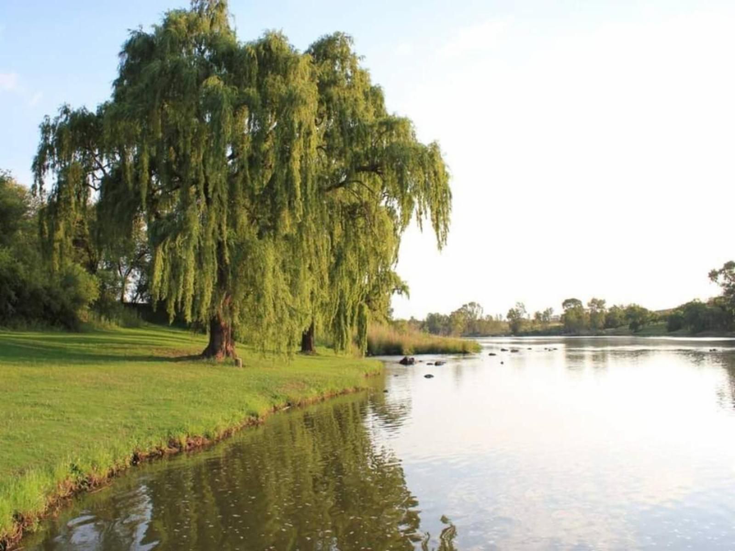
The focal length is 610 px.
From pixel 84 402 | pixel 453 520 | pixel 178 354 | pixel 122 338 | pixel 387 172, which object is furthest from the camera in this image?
pixel 122 338

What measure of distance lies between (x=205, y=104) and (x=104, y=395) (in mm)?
9304

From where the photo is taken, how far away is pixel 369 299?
36125 millimetres

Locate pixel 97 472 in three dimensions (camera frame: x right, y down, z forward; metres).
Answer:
(-4.42, 3.23, 9.99)

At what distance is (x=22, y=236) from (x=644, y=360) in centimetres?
3950

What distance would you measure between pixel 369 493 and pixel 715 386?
20003mm

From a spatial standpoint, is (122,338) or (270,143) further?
(122,338)

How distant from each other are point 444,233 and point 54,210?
13855mm

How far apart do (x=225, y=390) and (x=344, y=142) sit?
935 cm

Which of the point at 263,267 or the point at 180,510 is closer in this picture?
the point at 180,510

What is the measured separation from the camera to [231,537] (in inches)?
299

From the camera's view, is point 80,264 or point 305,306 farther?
point 80,264

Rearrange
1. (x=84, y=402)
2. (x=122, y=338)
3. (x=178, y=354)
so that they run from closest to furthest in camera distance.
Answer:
(x=84, y=402)
(x=178, y=354)
(x=122, y=338)

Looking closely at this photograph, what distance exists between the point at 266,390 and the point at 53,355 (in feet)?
28.5

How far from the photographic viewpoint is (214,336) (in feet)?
75.7

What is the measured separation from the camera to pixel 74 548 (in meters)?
7.34

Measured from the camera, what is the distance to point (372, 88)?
24.4 meters

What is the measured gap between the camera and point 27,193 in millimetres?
44000

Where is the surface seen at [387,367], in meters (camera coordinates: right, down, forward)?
(1.25, 5.59, 37.16)

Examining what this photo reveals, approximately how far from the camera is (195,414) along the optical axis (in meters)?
14.1

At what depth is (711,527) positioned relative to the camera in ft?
26.3

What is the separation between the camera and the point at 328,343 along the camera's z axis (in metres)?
45.4

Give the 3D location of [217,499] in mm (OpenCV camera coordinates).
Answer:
(-2257, 3377, 9172)
